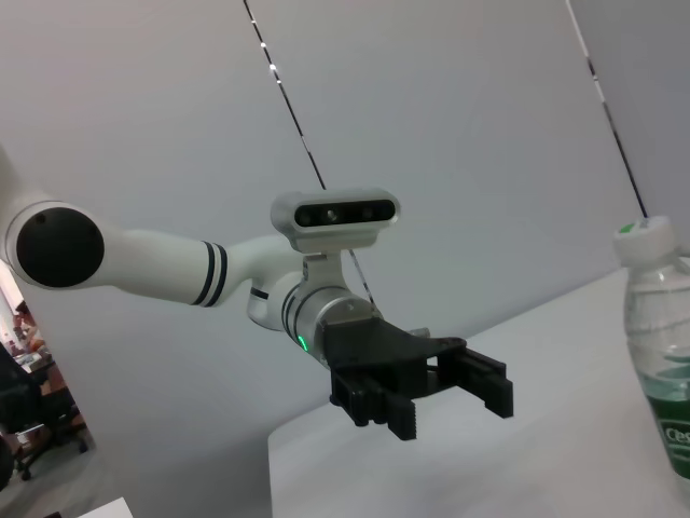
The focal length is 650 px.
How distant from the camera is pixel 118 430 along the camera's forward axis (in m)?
0.92

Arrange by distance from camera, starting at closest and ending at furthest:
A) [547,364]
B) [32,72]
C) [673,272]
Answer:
[673,272]
[547,364]
[32,72]

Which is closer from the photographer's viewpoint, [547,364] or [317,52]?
[547,364]

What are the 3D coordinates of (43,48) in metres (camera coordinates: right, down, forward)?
(-0.400, -0.276, 0.855)

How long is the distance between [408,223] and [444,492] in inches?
17.35

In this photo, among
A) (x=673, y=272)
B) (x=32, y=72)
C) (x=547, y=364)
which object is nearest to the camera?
(x=673, y=272)

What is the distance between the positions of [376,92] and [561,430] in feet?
1.70

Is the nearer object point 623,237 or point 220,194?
point 623,237

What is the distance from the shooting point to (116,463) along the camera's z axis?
922 mm

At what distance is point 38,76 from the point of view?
85.8 cm

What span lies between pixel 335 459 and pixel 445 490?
0.620 feet

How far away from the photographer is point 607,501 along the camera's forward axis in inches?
17.84

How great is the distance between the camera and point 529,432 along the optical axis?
0.60m

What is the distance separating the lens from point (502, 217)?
3.055ft

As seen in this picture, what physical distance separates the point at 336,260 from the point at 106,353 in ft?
1.69

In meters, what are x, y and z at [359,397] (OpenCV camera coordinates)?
(0.004, 0.084, 0.401)

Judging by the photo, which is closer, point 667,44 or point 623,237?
point 623,237

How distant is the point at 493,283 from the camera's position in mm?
942

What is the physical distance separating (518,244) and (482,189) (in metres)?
0.10

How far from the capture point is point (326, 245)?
19.50 inches

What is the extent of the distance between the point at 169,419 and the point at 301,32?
22.13 inches

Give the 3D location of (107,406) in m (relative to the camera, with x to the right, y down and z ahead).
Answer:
(-0.340, 0.202, 0.913)

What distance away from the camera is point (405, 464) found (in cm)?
63.9
